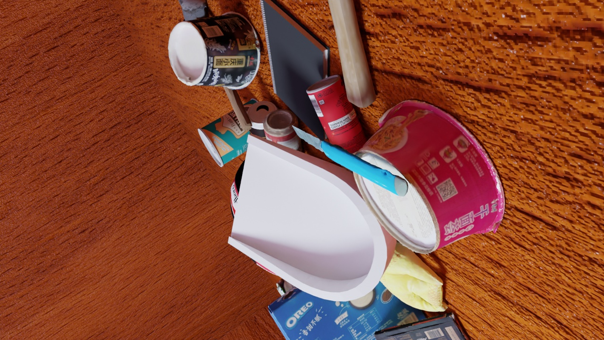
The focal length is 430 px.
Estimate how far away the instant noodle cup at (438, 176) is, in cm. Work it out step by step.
Endpoints: (398, 103), (485, 232)
Real span ≈ 17.7 cm
Span in pixels = √((485 - 398)² + (232 - 103)²) = 156 px
Depth = focal length × real span / span in pixels = 430 × 17.7 / 156 = 48.8 cm
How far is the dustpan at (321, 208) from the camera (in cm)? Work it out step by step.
Endpoints: (238, 197), (392, 254)
Real span ≈ 23.9 cm
Span in pixels = √((392 - 238)² + (254 - 197)²) = 164 px
Depth = focal length × real span / span in pixels = 430 × 23.9 / 164 = 62.7 cm
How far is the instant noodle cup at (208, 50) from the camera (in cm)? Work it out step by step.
Endpoints: (167, 49), (260, 49)
Real span ≈ 16.2 cm
Span in pixels = 260 - 167 = 93 px
Depth = focal length × real span / span in pixels = 430 × 16.2 / 93 = 74.9 cm
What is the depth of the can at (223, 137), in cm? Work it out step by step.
Endpoints: (198, 133), (257, 100)
Real span ≈ 15.4 cm
Span in pixels = √((257 - 198)² + (133 - 100)²) = 68 px
Depth = focal length × real span / span in pixels = 430 × 15.4 / 68 = 97.4 cm
